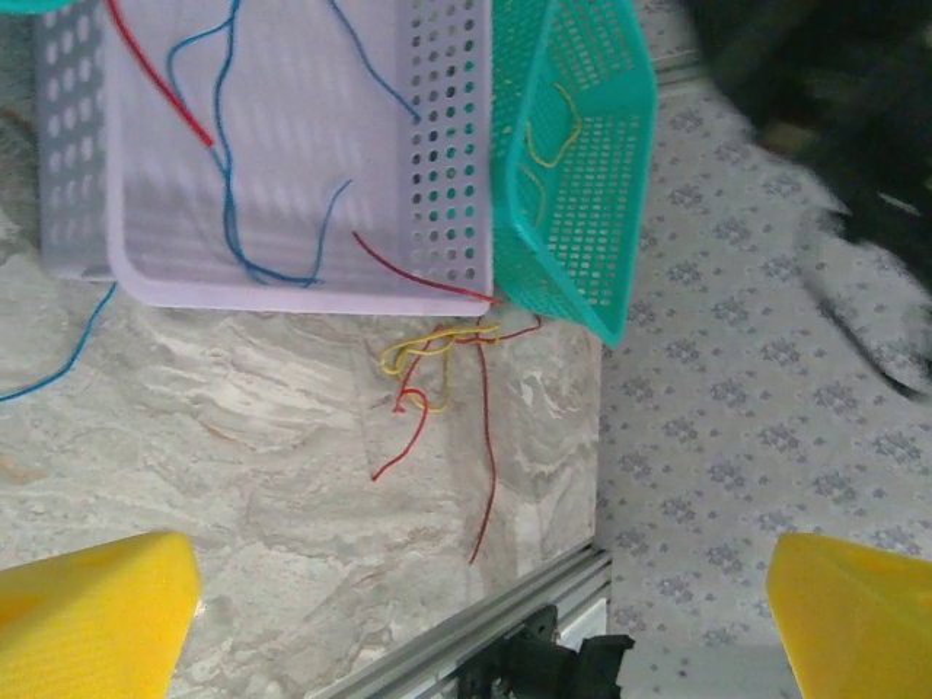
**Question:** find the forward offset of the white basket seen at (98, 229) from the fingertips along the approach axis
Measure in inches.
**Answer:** 5.3 in

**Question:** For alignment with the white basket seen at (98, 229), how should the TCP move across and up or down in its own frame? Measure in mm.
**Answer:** 139 mm to the left, 23 mm up

